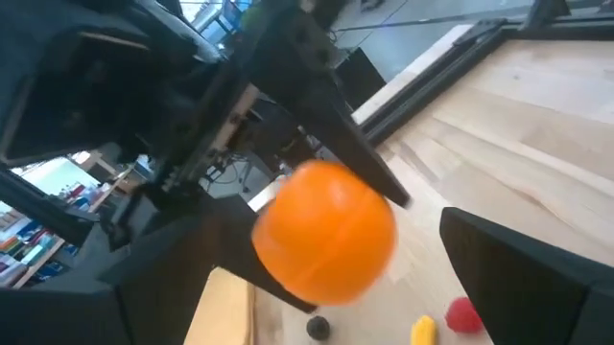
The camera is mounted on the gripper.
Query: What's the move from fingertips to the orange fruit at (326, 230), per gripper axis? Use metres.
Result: left by 0.004, down by 0.001 and back by 0.004
